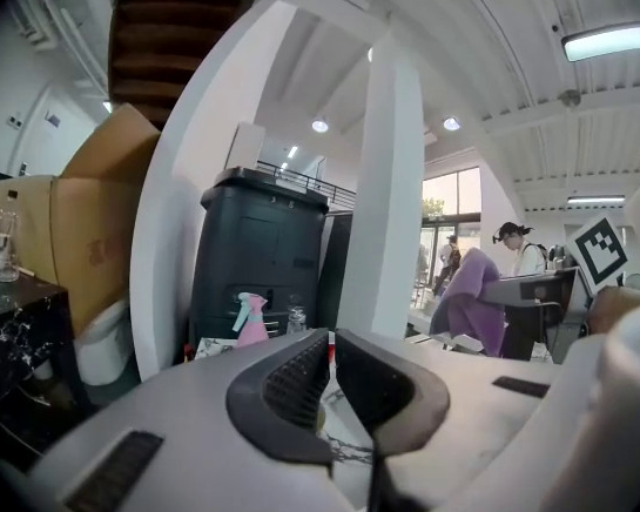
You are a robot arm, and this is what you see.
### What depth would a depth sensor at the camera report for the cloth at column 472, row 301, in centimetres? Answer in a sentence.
In camera coordinates, the cloth at column 472, row 301 has a depth of 17.1 cm.

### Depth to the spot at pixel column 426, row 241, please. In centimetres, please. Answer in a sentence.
The scene depth at the spot at pixel column 426, row 241 is 555.0 cm.

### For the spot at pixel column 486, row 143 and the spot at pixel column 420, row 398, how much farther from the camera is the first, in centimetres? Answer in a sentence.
The range offset of the spot at pixel column 486, row 143 beyond the spot at pixel column 420, row 398 is 130.7 cm.

